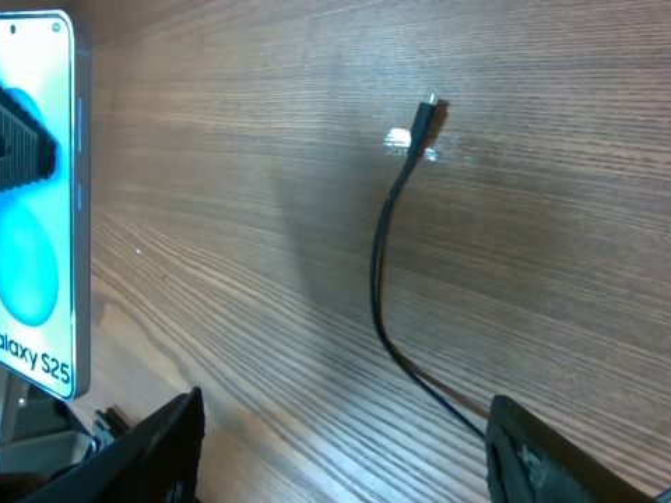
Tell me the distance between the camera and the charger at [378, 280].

0.314m

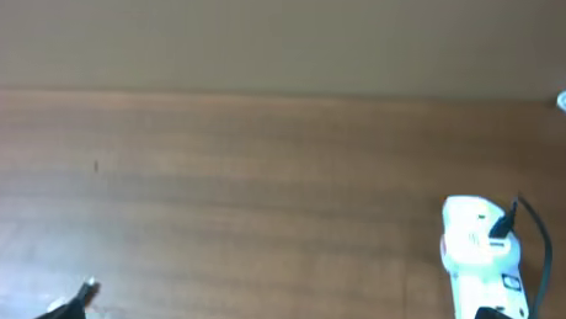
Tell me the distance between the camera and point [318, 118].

0.612m

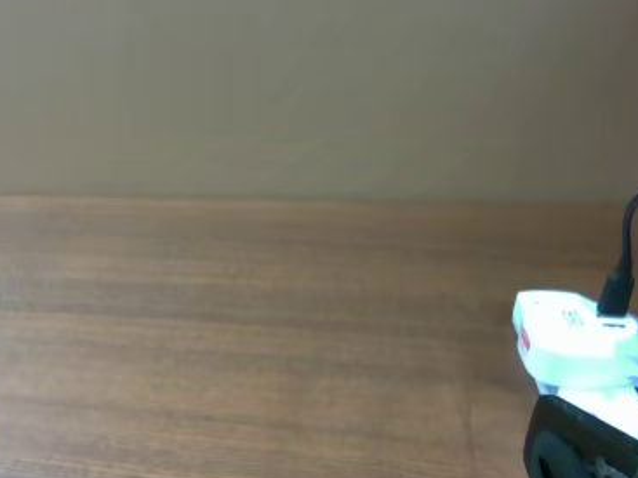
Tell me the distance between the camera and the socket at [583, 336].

0.341m

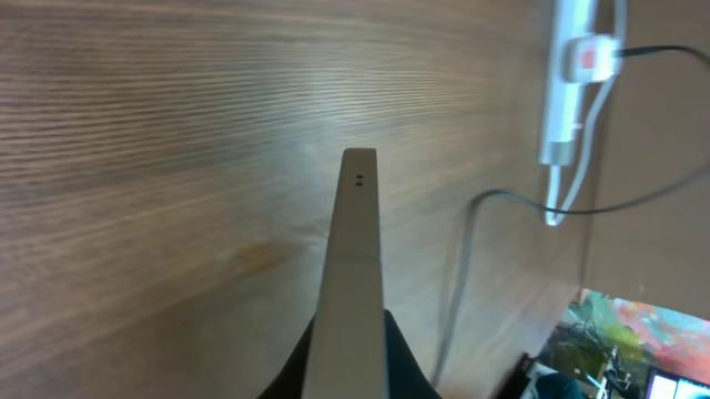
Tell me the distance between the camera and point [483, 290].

0.389m

